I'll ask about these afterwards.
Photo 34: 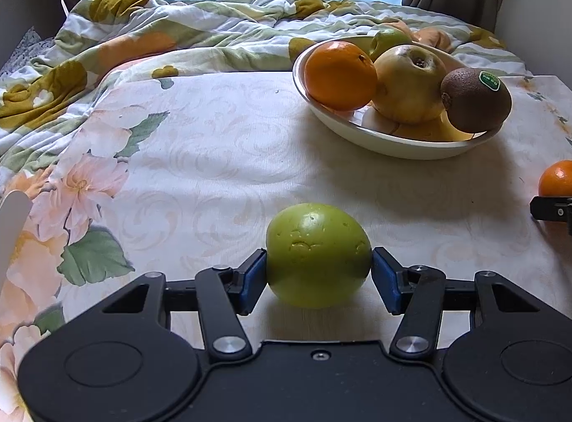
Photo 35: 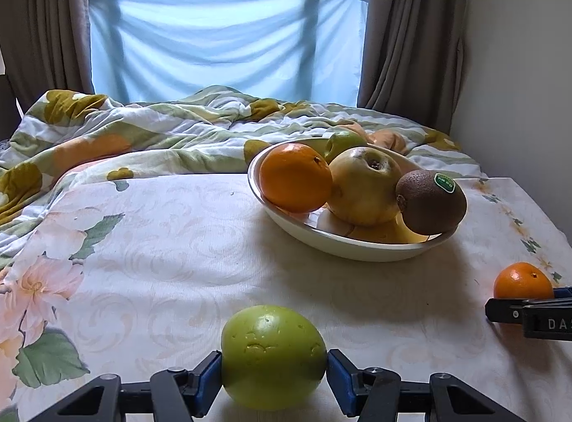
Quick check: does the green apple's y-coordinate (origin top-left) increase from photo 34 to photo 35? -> Yes
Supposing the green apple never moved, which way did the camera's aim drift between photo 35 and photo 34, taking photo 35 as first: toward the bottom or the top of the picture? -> The bottom
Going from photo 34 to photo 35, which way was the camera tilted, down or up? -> Up
